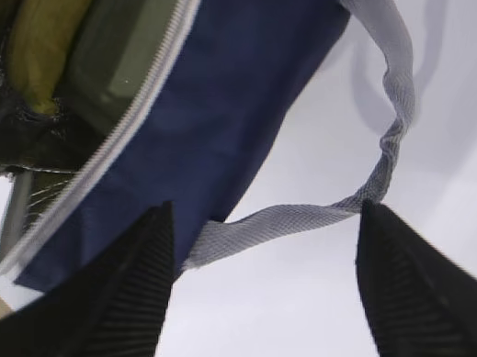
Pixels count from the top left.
- Along the line the hand is pointing, how far ahead of the fingertips does the banana located at (59, 19) lie?
[A] 7.3 cm
[B] 4.6 cm
[C] 18.4 cm
[D] 11.6 cm
- C
- To center the gripper on the banana located at (59, 19), go left or right?
[A] left
[B] right
- A
- How far left or right, up or down, and forward or back must the fingertips move to reach the pale green lunch box lid located at (123, 47)?
[A] left 8.6 cm / up 0.7 cm / forward 19.3 cm
[B] right 8.6 cm / up 0.7 cm / forward 19.3 cm
- A
- Vertically, in the gripper's view, how far is the banana located at (59, 19) from the jaws' center line?
[A] down 2.6 cm
[B] up 2.6 cm
- B
